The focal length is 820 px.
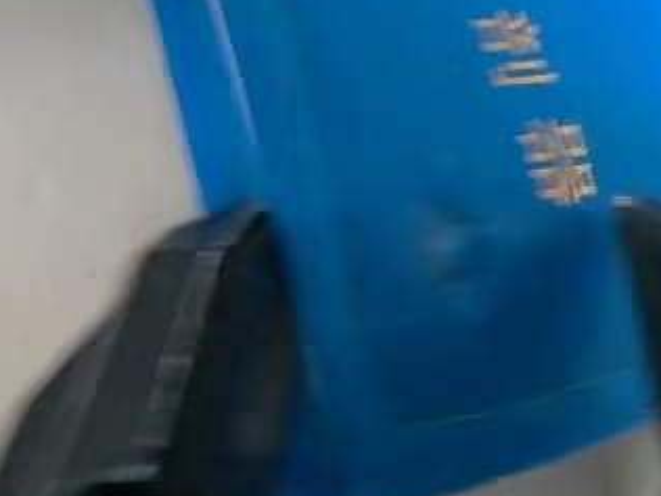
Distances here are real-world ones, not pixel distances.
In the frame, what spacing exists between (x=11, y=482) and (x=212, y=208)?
5.0 cm

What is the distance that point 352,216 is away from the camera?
0.09m

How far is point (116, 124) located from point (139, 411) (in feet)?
0.20

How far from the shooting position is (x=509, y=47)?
103mm

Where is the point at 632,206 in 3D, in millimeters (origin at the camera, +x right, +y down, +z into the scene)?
(33, -5, 90)

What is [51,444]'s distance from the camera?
61mm

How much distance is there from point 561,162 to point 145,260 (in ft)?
0.17

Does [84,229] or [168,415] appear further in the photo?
[84,229]

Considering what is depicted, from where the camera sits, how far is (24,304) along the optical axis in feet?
0.34

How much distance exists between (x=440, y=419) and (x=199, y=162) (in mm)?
46

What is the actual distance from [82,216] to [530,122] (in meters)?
0.06

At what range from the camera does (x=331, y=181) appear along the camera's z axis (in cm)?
9.0

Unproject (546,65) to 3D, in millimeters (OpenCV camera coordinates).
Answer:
(28, -24, 104)

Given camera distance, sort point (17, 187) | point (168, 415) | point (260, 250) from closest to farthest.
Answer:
point (168, 415)
point (260, 250)
point (17, 187)

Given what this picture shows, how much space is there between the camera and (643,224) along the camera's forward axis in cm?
8.6

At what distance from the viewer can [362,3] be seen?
97 mm

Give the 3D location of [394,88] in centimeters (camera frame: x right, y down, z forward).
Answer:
(0.7, -1.9, 9.5)

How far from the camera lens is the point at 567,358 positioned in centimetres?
9.5

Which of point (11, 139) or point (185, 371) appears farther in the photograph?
point (11, 139)

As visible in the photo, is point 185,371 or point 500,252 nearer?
point 185,371

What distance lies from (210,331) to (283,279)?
22 millimetres

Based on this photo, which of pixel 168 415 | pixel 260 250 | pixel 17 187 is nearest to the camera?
pixel 168 415

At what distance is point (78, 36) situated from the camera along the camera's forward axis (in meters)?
0.11
